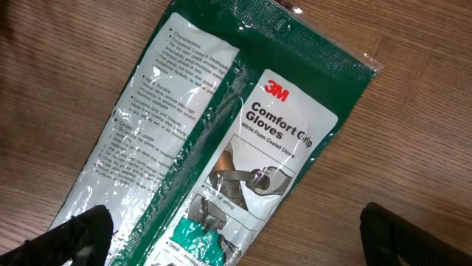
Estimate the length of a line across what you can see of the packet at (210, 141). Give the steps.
True size ≈ 12.9 cm
Edge pixels: (126, 85), (287, 194)
Size in the image = √((287 - 126)² + (194 - 85)²) = 194 px
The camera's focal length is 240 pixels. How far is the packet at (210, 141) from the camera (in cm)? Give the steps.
Distance = focal length · true size / size in the image = 240 · 12.9 / 194 = 16.0 cm
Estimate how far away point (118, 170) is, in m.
0.159
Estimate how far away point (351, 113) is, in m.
0.171
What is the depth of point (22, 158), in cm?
17.3
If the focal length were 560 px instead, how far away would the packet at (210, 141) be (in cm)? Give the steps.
Distance = focal length · true size / size in the image = 560 · 12.9 / 194 = 37.2 cm
